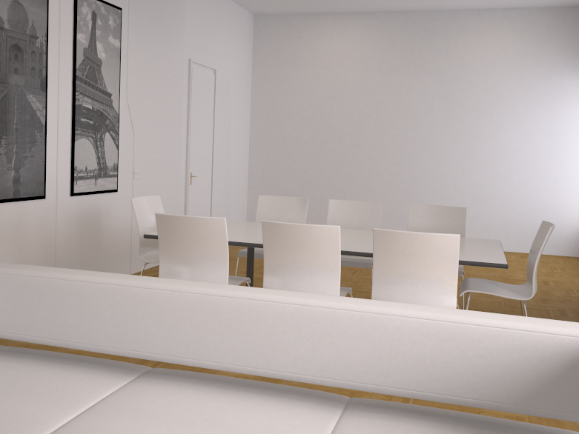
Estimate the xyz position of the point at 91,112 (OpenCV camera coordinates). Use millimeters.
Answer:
(-1783, -938, 5834)

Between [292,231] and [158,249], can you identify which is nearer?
[292,231]

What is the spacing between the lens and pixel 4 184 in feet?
15.7

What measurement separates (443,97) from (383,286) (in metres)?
6.56

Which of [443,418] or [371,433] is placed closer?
[371,433]

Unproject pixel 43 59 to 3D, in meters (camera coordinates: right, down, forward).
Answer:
(-1.96, -1.25, 5.12)

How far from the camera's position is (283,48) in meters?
10.3

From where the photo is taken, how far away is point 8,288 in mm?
2448

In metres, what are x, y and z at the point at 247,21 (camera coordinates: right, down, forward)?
(-0.65, -3.06, 10.17)

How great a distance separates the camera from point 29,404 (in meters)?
2.04

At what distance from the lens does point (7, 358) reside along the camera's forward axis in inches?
96.9

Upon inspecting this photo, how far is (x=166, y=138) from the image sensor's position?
7.36 m

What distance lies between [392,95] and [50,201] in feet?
19.7

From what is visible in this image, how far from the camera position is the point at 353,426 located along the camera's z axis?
2.01 m

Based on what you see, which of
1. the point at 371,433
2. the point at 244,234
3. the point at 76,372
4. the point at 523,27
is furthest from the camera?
the point at 523,27

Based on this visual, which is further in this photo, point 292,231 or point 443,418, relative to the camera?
point 292,231

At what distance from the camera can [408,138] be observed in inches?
391

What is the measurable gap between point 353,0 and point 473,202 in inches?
134

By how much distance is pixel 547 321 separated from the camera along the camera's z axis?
6.73ft

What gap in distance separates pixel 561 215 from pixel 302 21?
4807mm

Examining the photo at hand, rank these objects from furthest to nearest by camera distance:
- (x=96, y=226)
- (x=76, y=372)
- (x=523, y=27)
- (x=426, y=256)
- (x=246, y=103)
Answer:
(x=246, y=103), (x=523, y=27), (x=96, y=226), (x=426, y=256), (x=76, y=372)

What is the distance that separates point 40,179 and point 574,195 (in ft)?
24.0

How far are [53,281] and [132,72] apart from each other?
4.50m
